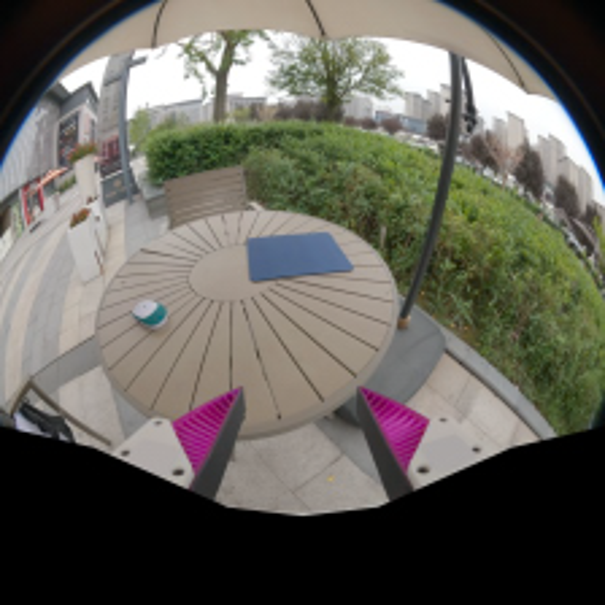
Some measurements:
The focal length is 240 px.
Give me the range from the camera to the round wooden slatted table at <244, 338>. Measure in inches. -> 16 inches
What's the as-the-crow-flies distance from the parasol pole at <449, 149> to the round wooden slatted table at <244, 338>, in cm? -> 87 centimetres
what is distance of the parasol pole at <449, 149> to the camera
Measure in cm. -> 56 centimetres
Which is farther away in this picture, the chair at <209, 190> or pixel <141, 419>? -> The chair at <209, 190>
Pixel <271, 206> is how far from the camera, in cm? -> 262 centimetres
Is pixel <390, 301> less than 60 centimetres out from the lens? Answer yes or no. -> Yes
